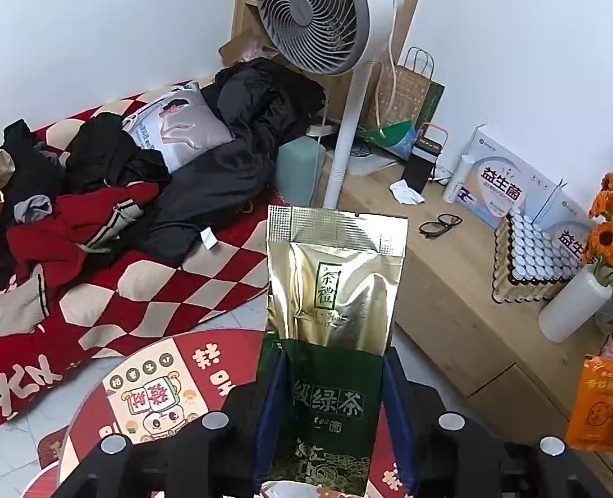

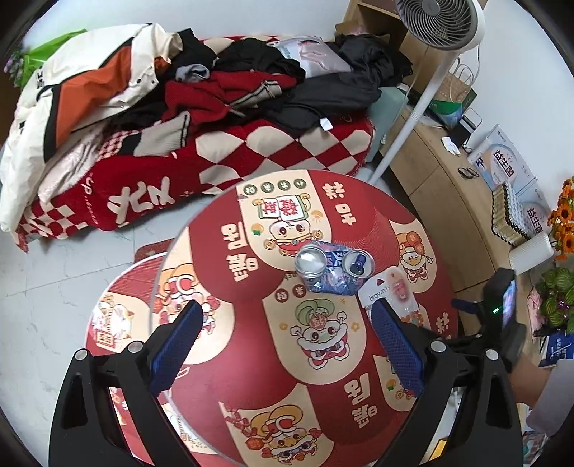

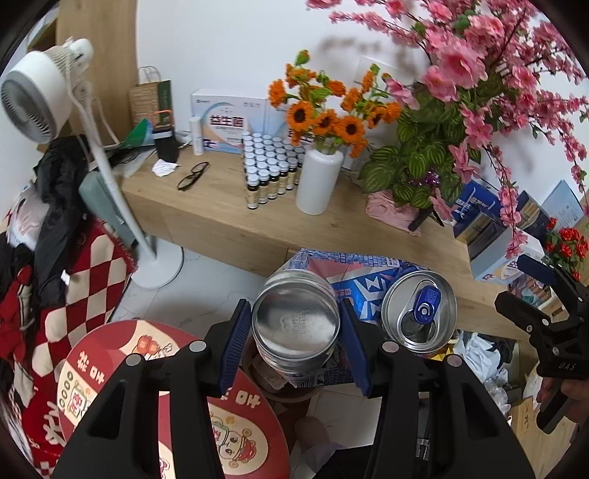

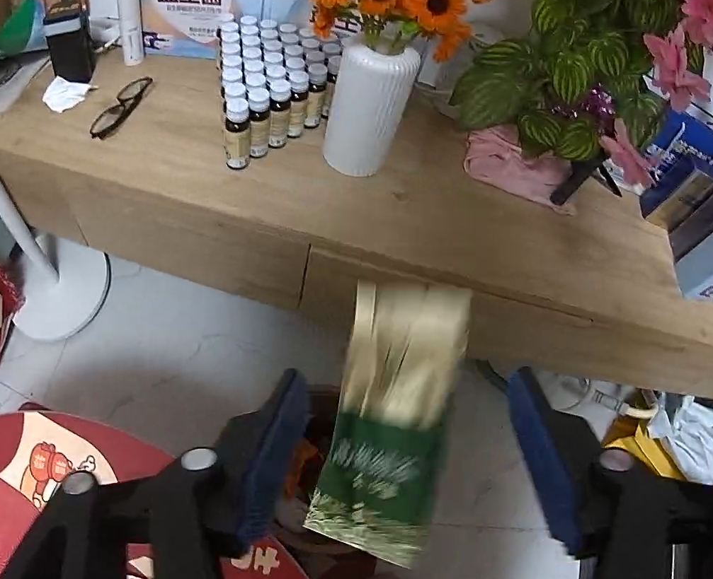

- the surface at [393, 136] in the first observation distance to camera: 0.897 m
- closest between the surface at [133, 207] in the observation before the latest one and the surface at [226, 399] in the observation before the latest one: the surface at [226, 399] in the observation before the latest one
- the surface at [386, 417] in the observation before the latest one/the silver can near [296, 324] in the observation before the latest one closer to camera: the surface at [386, 417] in the observation before the latest one
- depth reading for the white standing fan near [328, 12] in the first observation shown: 0.458 m
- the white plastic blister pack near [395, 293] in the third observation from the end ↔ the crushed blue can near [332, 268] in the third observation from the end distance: 0.128 m
